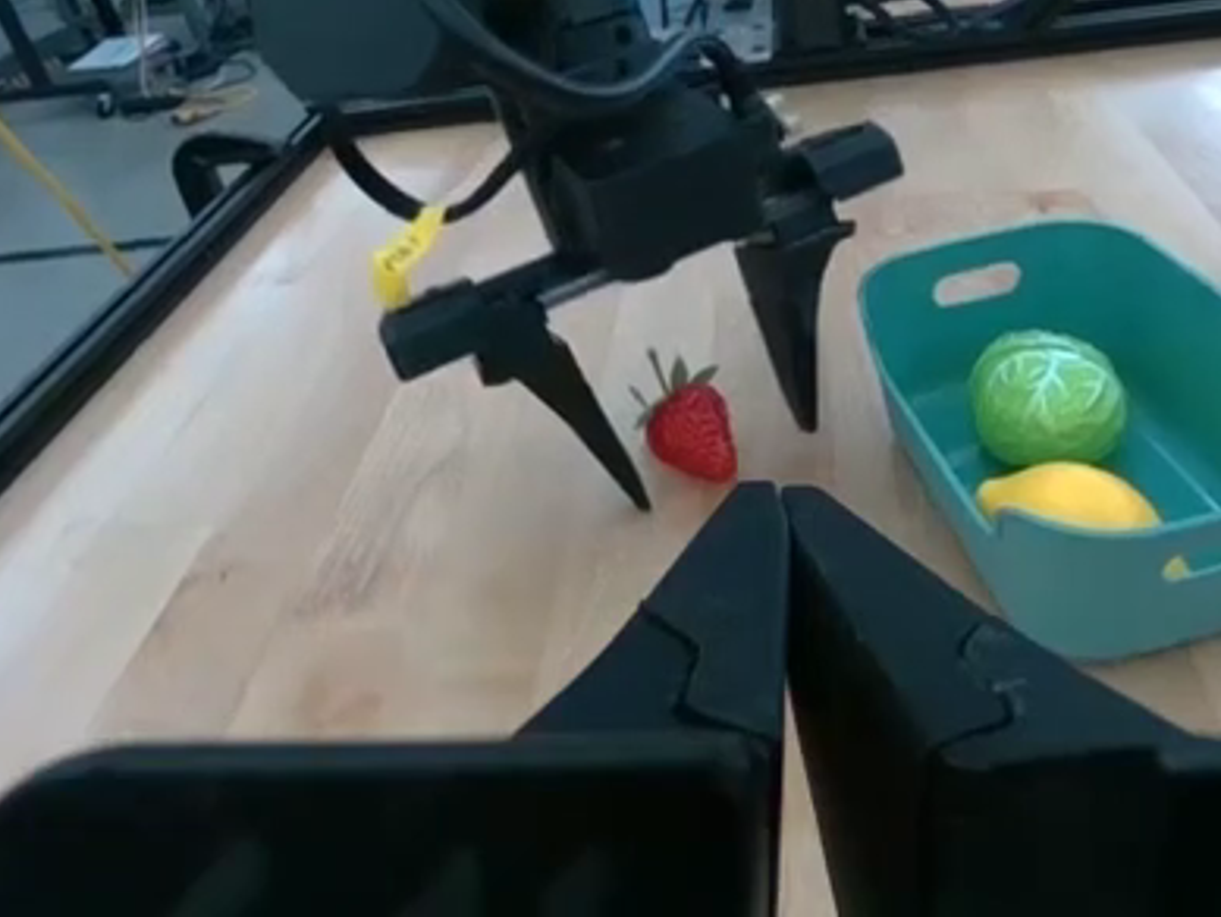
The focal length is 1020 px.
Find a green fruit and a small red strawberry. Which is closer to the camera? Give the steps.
Green fruit: pixel (1046, 397), depth: about 31.9 cm
Small red strawberry: pixel (682, 419), depth: about 36.6 cm
Comparison: 31.9 < 36.6
Closer to the camera: green fruit
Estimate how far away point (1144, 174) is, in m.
0.523
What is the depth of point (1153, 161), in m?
0.535
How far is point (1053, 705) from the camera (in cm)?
6.2
